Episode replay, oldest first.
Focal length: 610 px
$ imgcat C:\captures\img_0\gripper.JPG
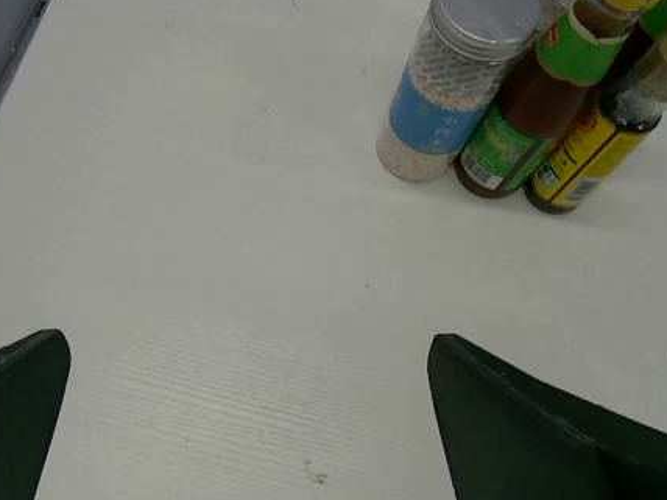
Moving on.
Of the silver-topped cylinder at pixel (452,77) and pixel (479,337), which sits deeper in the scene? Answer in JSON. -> {"answer": "pixel (479,337)"}
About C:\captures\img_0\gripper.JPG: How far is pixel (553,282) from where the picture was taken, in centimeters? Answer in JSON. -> {"answer_cm": 43.5}
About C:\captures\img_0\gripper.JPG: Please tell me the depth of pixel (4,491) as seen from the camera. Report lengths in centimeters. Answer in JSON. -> {"answer_cm": 10.7}
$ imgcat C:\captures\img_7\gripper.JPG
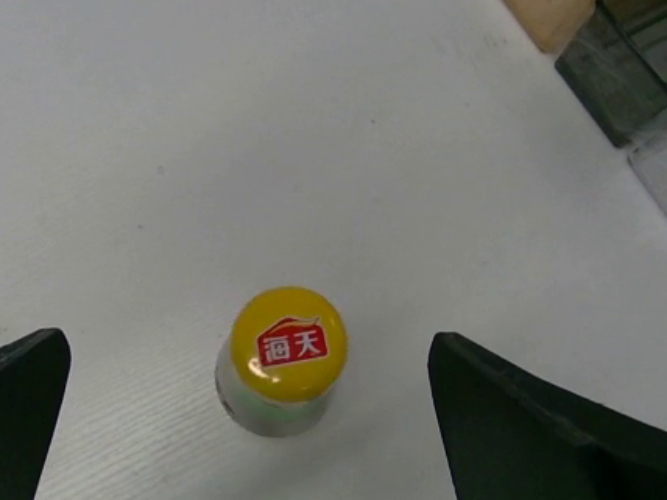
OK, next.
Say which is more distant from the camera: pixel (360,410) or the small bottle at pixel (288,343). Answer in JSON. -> {"answer": "pixel (360,410)"}
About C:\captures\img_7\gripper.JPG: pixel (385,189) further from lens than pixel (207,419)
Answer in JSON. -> {"answer": true}
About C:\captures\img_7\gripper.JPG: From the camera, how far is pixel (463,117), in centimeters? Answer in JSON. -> {"answer_cm": 40.7}
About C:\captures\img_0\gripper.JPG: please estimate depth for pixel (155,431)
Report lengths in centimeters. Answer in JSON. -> {"answer_cm": 35.3}
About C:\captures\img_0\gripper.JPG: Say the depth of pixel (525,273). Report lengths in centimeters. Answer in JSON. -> {"answer_cm": 43.4}
